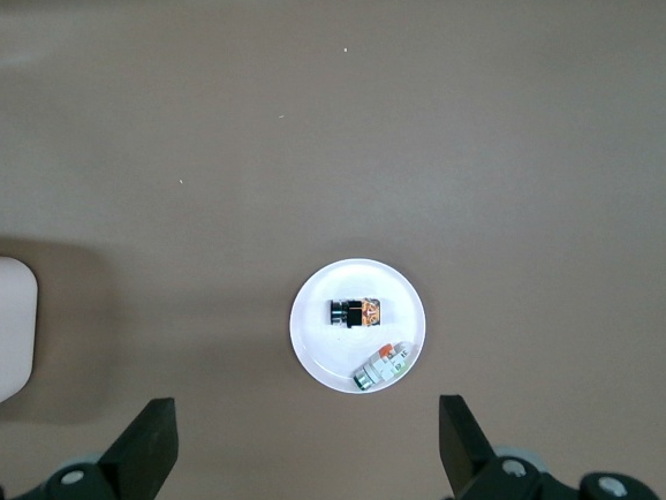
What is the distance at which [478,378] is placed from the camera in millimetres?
622

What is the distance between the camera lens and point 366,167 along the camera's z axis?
2.025 ft

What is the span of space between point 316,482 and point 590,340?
0.433m

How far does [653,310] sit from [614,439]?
18.9cm

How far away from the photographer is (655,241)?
0.610 metres

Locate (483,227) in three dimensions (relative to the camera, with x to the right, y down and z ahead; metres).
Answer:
(0.208, -0.031, 0.616)

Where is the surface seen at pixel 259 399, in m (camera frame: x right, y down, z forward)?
(-0.103, 0.210, 0.630)

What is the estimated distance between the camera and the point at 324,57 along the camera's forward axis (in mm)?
614

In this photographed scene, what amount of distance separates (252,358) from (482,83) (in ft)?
1.639

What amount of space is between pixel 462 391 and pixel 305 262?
0.930 ft

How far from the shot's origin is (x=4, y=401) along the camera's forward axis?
63.8 centimetres

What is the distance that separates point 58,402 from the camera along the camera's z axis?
63.7 centimetres

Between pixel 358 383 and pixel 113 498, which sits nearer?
pixel 113 498

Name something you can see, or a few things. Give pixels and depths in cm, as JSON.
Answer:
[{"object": "pink plate", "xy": [357, 325], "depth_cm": 59.2}]

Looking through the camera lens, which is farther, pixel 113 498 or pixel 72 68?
pixel 72 68

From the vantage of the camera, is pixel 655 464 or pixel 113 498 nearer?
pixel 113 498

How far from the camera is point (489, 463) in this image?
0.110 metres

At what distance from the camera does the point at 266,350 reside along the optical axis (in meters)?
0.628
